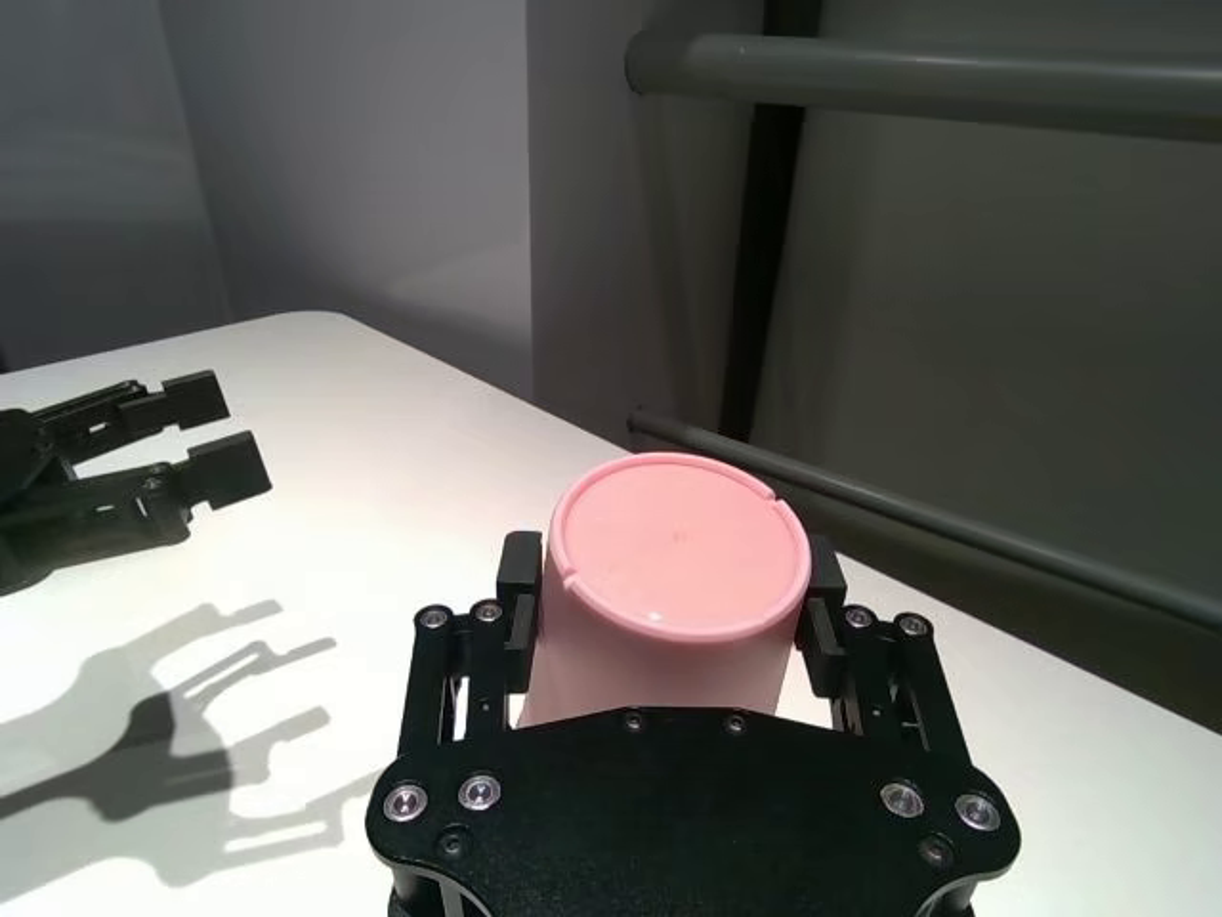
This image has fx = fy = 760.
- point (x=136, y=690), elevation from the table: 0.000 meters
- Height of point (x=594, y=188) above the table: 0.127 meters
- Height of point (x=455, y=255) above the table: 0.071 meters
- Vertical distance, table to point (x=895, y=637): 0.142 meters
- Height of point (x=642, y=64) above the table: 0.221 meters
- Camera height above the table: 0.248 meters
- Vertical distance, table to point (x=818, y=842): 0.157 meters
